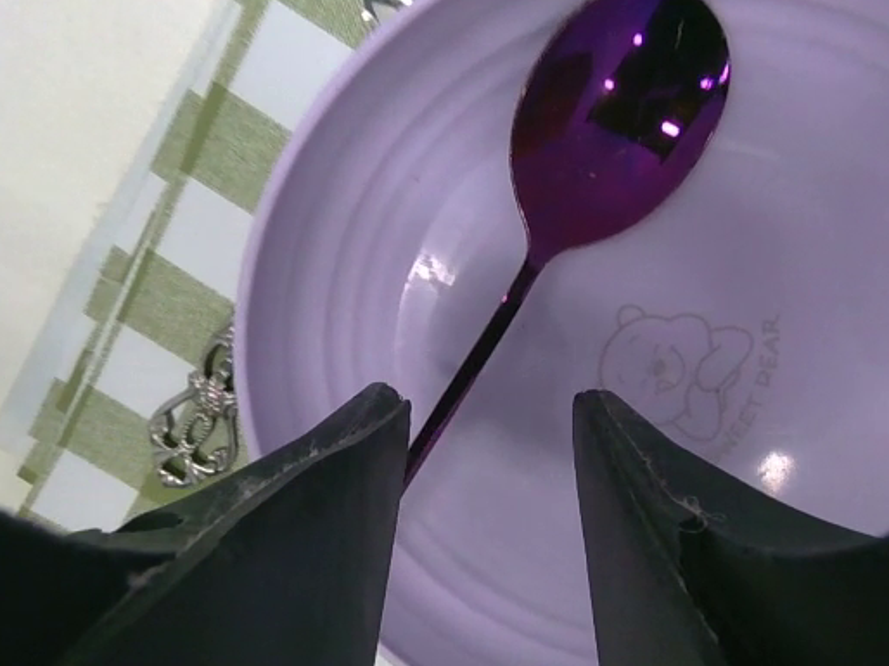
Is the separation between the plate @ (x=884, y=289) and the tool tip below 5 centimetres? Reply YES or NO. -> NO
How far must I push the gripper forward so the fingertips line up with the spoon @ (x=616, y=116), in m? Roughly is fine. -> approximately 0.03 metres
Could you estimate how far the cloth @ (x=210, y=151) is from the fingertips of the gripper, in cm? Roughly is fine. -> approximately 9 centimetres
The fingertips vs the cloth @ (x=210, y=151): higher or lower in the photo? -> lower
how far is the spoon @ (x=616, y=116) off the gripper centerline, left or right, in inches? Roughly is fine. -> 1 inch right
